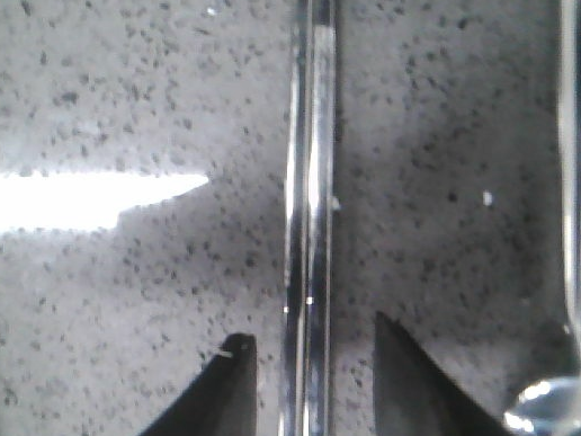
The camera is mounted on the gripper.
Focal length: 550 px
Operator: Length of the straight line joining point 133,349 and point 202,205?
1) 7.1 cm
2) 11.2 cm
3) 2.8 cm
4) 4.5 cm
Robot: 4) 4.5 cm
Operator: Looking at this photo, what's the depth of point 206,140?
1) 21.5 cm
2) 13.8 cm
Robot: 2) 13.8 cm
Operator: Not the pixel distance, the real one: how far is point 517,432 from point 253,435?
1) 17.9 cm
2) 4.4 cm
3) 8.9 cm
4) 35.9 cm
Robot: 3) 8.9 cm
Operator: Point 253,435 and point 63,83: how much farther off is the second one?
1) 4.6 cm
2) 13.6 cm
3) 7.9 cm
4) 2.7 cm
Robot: 4) 2.7 cm
